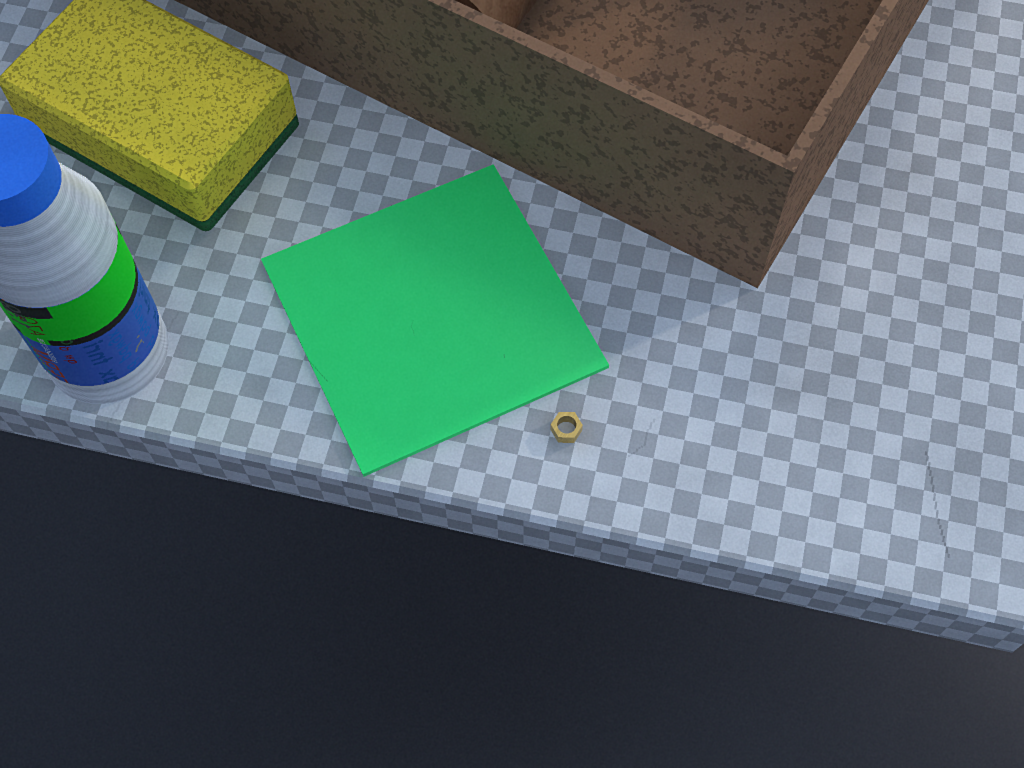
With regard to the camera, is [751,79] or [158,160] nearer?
[158,160]

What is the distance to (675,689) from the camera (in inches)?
46.81

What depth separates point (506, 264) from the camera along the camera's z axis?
0.513 metres

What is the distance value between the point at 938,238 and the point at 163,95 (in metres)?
0.292

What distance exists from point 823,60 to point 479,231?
157 mm

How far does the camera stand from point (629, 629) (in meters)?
1.212

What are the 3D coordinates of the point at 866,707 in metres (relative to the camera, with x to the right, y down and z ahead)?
(0.301, 0.275, 1.182)

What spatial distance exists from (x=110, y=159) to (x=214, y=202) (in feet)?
0.138

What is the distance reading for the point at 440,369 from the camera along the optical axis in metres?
0.495

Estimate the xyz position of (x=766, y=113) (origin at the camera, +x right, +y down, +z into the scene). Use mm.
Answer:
(99, -105, 541)

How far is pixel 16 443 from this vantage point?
129.0cm

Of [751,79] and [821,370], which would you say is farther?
[751,79]

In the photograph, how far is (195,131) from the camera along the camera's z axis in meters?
0.505

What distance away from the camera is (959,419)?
1.601 ft

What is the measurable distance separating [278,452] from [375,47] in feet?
0.510

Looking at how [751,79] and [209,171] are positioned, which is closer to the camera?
[209,171]

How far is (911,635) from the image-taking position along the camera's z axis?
3.964 ft
